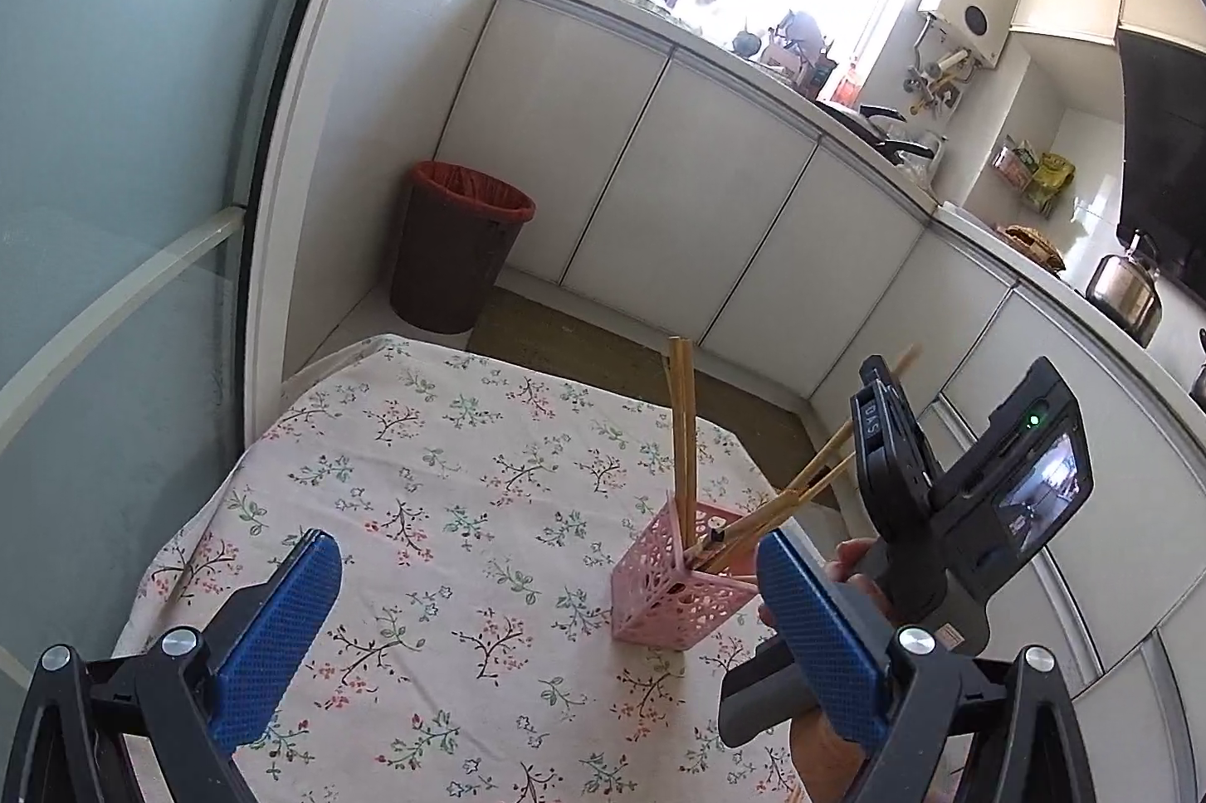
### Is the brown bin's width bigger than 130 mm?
Yep.

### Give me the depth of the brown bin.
Approximately 878 mm.

